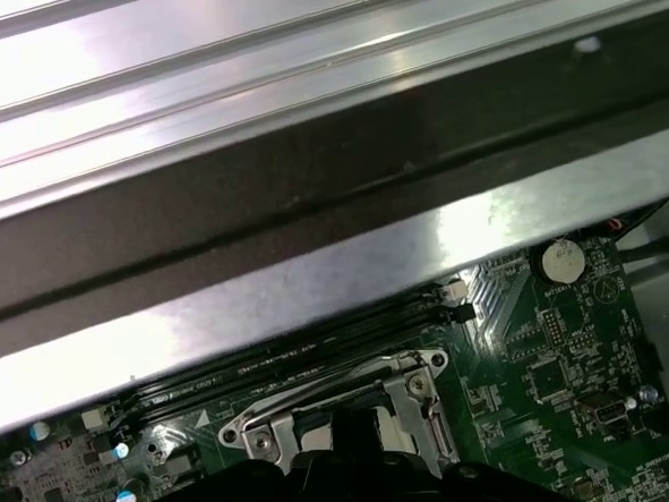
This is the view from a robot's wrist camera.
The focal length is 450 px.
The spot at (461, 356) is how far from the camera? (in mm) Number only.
199
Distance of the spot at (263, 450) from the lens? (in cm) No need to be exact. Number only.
19
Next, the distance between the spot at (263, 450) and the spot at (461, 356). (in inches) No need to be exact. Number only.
4
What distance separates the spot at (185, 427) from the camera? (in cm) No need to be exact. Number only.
19
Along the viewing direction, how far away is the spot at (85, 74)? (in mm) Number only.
202
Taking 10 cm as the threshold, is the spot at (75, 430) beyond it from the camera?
Yes.
